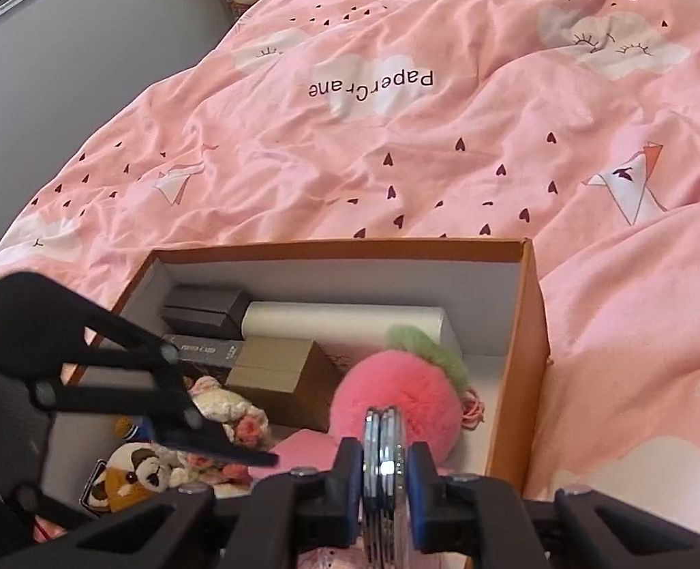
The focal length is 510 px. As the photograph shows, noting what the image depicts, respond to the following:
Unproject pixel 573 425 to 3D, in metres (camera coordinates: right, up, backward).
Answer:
(0.131, -0.081, -0.271)

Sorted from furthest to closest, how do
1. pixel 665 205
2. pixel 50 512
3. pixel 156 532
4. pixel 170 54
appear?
pixel 170 54
pixel 665 205
pixel 50 512
pixel 156 532

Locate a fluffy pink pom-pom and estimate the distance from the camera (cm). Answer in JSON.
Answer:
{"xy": [388, 391], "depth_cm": 28.3}

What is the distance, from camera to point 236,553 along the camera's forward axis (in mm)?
65

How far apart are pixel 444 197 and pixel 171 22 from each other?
6.241ft

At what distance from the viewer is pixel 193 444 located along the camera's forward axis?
0.671 feet

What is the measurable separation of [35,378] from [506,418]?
0.20 meters

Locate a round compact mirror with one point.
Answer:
[384,473]

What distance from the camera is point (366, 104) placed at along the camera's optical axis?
2.065ft

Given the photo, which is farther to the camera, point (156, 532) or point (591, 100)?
point (591, 100)

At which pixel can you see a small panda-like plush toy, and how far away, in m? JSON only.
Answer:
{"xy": [135, 473], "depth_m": 0.320}

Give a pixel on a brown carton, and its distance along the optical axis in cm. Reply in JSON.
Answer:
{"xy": [286, 377], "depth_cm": 33.5}

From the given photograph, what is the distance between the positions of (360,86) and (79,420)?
20.41 inches

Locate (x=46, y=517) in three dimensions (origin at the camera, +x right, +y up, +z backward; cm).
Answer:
(-11.4, -8.2, -15.0)

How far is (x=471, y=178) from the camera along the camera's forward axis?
0.49 m

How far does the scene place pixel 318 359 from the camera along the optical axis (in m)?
0.35

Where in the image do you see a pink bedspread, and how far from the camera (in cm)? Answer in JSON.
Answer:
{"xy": [634, 158], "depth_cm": 42.2}

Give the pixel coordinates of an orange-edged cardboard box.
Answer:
(531,310)

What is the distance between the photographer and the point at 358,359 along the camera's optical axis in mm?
349

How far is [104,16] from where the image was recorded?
157.9cm

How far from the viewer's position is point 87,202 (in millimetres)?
653

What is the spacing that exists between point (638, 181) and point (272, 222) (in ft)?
1.14

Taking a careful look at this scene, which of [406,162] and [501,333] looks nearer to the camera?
[501,333]
